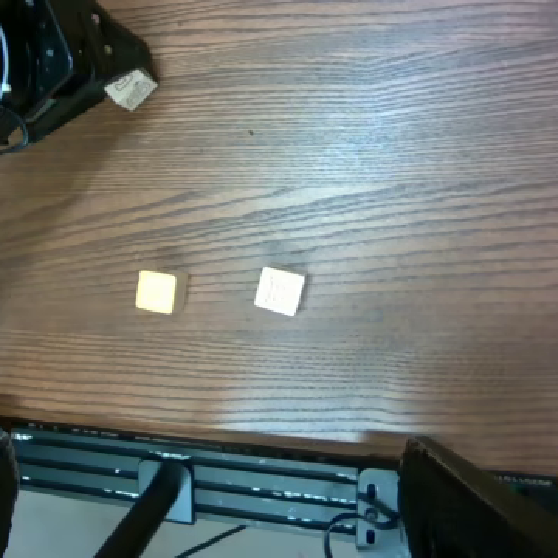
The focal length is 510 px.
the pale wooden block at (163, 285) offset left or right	left: 3.3 cm
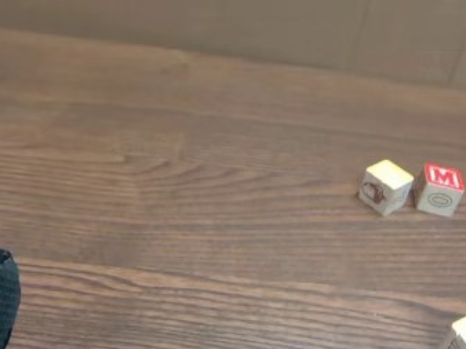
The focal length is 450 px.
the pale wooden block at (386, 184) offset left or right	right: 11.4 cm
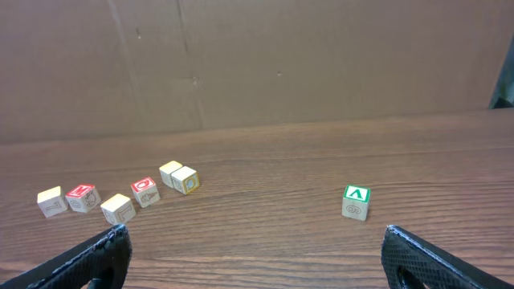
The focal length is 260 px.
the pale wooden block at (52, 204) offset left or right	left: 31.1 cm
